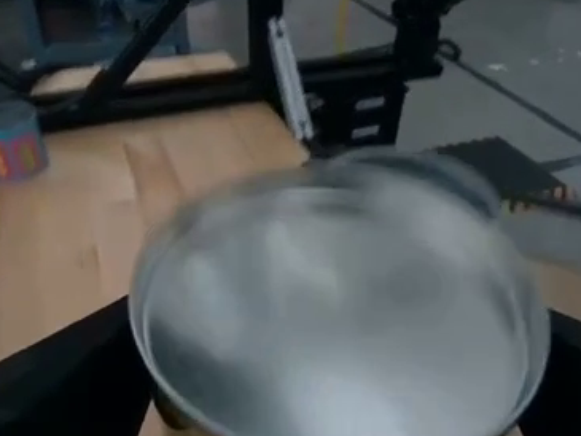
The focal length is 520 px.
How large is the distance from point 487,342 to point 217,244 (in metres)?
0.05

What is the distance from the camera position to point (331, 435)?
0.07 m

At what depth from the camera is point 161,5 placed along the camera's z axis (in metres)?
0.59

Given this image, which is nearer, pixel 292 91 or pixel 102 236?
pixel 102 236

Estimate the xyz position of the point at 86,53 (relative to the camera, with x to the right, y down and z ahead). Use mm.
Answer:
(-858, -692, 2172)

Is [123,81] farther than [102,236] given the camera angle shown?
Yes

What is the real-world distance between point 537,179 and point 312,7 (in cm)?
229.7

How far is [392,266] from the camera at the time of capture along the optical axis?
10.0 centimetres

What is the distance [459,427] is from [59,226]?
1.545ft

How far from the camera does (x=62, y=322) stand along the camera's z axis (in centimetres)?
39.0

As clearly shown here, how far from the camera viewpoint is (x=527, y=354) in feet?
0.28

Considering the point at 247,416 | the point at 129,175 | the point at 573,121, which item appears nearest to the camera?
the point at 247,416

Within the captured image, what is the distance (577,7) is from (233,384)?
4924mm

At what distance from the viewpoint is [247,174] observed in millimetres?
560

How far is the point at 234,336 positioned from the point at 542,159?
245.2 cm

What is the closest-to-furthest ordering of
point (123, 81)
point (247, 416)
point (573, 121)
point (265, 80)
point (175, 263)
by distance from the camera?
point (247, 416) < point (175, 263) < point (123, 81) < point (265, 80) < point (573, 121)

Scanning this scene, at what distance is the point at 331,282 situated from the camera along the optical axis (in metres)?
0.10

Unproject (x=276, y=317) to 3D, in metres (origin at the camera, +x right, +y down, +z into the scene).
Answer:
(-0.003, 0.018, 0.092)

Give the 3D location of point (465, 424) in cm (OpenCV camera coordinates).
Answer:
(2.6, 3.1, 7.6)

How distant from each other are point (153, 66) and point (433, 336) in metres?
0.74

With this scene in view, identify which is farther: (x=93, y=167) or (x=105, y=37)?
(x=105, y=37)

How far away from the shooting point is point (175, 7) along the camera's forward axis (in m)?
0.59

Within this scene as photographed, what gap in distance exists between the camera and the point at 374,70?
74.2 centimetres
